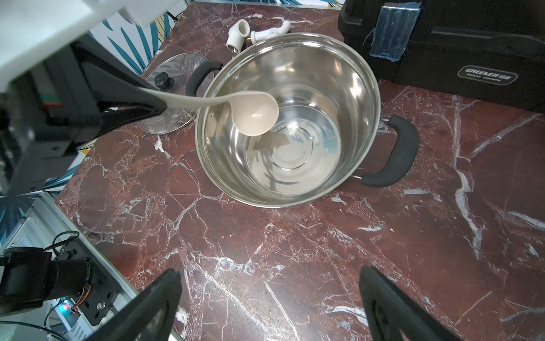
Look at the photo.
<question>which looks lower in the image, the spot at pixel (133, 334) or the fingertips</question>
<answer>The spot at pixel (133, 334).</answer>
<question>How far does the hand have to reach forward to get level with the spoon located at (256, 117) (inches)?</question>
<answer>About 11.5 in.</answer>
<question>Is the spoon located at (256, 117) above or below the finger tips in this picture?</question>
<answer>Above.</answer>
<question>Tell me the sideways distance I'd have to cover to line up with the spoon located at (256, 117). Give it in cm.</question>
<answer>Left by 2.4 cm.</answer>
